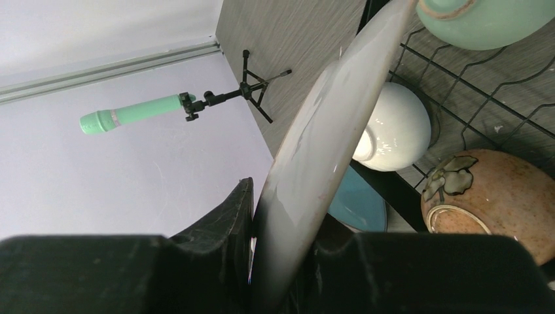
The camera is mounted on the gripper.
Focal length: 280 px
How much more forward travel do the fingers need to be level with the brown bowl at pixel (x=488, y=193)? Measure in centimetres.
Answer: roughly 5.4 cm
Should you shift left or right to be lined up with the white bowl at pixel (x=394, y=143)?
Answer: right
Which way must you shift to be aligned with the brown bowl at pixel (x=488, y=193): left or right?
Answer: right
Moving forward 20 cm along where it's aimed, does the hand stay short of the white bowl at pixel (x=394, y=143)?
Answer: no
